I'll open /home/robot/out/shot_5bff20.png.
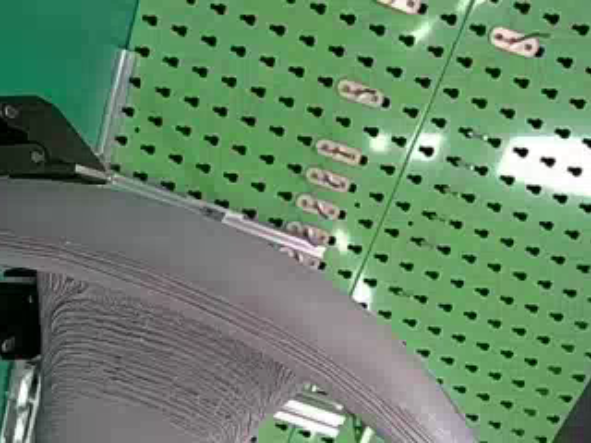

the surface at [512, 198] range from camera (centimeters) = 71
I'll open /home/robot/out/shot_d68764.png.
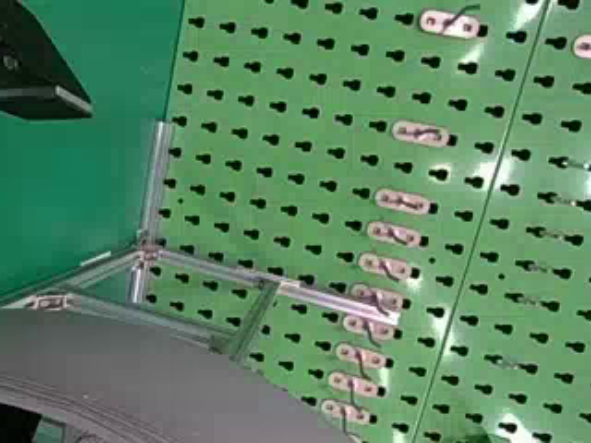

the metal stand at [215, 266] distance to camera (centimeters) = 62
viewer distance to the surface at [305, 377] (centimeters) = 65
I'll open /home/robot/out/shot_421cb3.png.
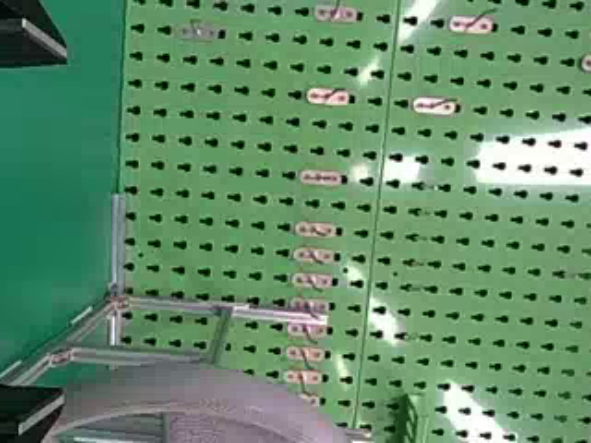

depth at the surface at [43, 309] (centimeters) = 51
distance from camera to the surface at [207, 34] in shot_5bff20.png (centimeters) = 63
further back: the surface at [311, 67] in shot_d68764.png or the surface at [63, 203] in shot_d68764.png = surface at [311, 67] in shot_d68764.png
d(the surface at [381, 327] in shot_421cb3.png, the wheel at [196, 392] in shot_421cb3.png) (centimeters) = 65
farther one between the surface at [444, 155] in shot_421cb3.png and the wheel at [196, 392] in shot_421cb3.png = surface at [444, 155] in shot_421cb3.png
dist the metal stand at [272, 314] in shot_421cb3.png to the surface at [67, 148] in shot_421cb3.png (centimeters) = 46
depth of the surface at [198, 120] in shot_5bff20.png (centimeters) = 66
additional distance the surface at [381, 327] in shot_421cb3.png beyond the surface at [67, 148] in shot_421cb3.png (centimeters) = 26
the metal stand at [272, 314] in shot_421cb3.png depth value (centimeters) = 76
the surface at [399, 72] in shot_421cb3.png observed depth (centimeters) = 76
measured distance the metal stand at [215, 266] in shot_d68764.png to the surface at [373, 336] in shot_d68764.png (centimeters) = 27
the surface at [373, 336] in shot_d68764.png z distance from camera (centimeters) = 63
